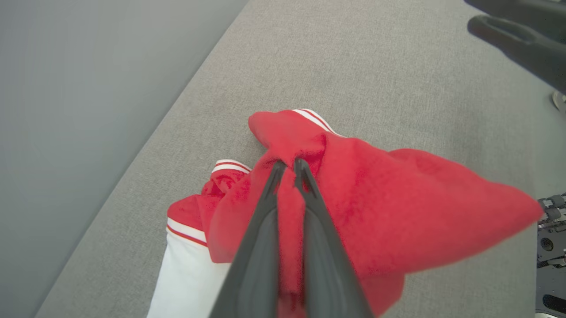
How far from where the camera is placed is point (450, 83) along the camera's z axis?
27.5cm

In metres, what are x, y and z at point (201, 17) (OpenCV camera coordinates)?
(-0.178, -0.296, 0.468)

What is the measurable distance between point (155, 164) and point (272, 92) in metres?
0.172

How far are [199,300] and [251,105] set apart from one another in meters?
0.218

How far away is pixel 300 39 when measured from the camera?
324 millimetres

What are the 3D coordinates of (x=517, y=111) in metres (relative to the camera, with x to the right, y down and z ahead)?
(0.291, -0.049, 0.252)

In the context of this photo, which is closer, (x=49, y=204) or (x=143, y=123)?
(x=49, y=204)

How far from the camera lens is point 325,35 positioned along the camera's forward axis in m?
0.323

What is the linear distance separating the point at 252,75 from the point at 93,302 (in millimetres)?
314

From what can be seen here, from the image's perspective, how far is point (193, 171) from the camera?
246 millimetres

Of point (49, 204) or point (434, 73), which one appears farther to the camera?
point (49, 204)

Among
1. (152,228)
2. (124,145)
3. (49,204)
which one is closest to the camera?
(152,228)

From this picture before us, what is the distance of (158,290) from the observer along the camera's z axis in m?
0.198

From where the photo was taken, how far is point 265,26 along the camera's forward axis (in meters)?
0.351

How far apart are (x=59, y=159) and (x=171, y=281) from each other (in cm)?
30.5

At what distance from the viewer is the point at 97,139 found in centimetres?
37.3

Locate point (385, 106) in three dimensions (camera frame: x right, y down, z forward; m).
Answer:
(0.126, -0.056, 0.263)

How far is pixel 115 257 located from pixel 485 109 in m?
0.458

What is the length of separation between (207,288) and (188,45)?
1.543 ft

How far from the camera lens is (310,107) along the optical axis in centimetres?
26.8

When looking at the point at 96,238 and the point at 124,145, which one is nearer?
the point at 96,238

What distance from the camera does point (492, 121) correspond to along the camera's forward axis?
25.0 centimetres

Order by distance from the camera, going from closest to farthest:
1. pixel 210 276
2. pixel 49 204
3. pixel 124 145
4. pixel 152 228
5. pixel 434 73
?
pixel 210 276 < pixel 152 228 < pixel 434 73 < pixel 49 204 < pixel 124 145
